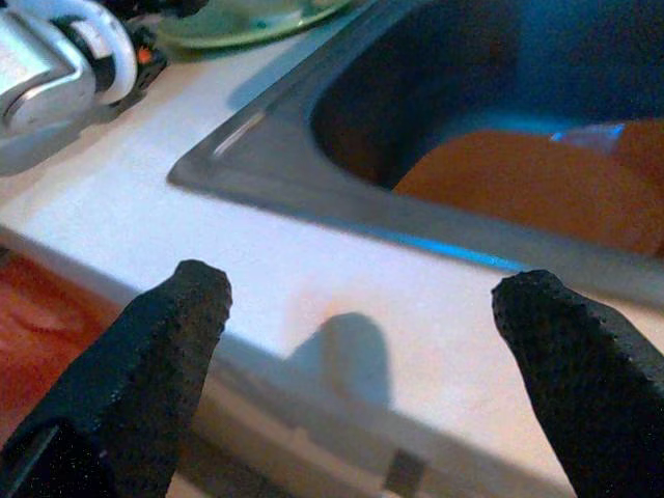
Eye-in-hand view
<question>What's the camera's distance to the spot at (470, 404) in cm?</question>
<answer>The spot at (470, 404) appears at a camera distance of 13.0 centimeters.</answer>
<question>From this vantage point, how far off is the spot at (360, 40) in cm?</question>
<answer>Along the camera's viewing axis, the spot at (360, 40) is 35.1 centimeters out.</answer>
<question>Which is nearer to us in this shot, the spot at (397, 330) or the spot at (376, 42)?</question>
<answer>The spot at (397, 330) and the spot at (376, 42) differ in depth, and the closer of them is the spot at (397, 330).</answer>
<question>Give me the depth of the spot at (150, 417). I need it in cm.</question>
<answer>From the look of it, the spot at (150, 417) is 6.4 centimeters from the camera.</answer>
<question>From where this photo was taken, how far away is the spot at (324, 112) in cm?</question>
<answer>The distance from the camera to the spot at (324, 112) is 29.9 centimeters.</answer>
